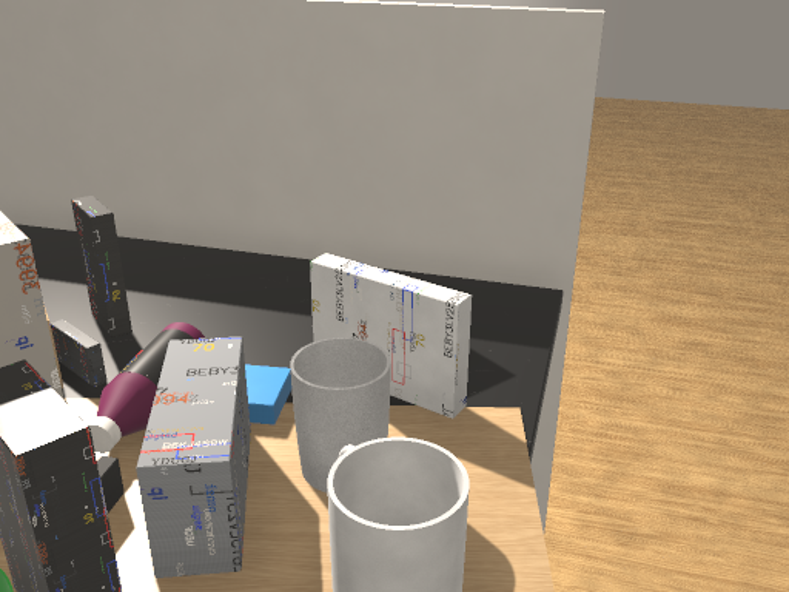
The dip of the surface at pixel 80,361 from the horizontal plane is 89°.
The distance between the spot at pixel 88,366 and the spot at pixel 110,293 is 4.2 inches.
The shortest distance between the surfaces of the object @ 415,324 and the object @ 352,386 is 2.9 inches.
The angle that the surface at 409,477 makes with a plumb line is 0°.
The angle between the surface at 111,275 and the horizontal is 90°.
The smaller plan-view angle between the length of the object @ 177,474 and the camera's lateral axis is 83°.
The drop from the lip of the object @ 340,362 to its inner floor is 3.9 inches.
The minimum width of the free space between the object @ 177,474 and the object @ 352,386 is 1.7 inches.
